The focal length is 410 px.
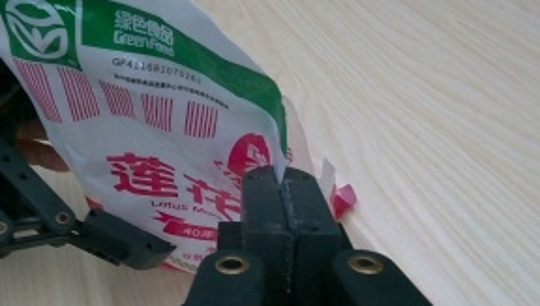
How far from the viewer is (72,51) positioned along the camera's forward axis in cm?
11.3

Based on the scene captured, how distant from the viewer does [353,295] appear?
0.064 metres

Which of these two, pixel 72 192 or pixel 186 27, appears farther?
pixel 72 192

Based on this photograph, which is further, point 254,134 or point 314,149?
point 314,149

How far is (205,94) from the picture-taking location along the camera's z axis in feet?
0.346

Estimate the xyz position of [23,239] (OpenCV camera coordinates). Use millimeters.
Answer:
(-98, 34, 154)

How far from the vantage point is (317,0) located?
1.384ft

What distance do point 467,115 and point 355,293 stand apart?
287 mm

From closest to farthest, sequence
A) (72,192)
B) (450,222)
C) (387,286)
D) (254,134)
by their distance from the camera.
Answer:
(387,286) < (254,134) < (450,222) < (72,192)

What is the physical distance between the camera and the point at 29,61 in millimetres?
122

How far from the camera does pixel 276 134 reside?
0.374ft

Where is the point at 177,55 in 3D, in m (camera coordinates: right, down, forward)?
(-0.022, -0.023, 0.096)

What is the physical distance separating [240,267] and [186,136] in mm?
62

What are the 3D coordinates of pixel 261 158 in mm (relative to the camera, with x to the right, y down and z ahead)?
(-3, 2, 127)

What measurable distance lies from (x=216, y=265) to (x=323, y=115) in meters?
0.259

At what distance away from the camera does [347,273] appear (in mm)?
69

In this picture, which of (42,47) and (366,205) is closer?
(42,47)

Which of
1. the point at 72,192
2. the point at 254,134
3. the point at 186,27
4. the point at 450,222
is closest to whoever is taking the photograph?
the point at 186,27

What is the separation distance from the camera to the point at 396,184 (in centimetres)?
27.6

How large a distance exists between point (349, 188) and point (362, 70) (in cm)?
12.7

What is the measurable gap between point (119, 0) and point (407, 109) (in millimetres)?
269

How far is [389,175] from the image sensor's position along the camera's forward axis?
282 mm

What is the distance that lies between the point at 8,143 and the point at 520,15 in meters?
0.422
